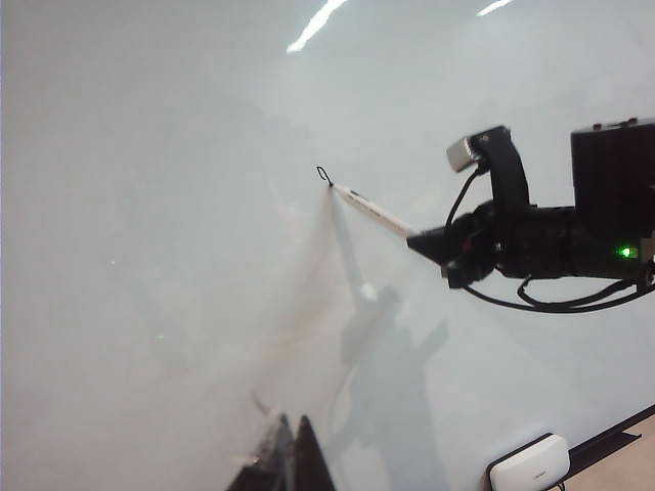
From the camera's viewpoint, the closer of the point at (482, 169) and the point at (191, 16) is the point at (482, 169).
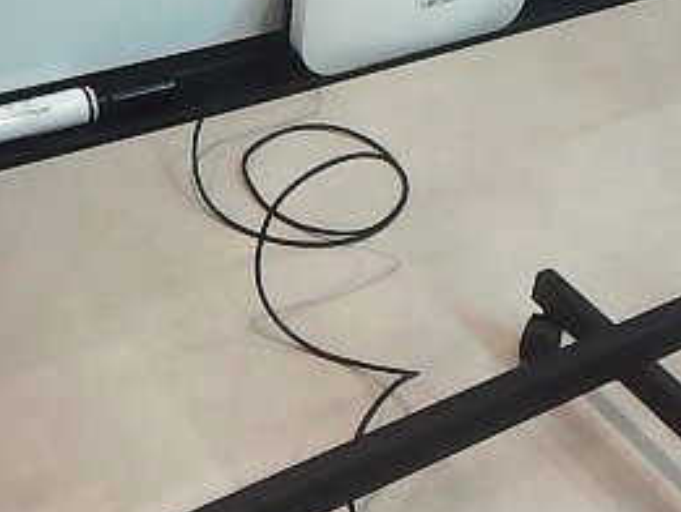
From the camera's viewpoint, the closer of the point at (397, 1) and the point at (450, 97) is the point at (397, 1).
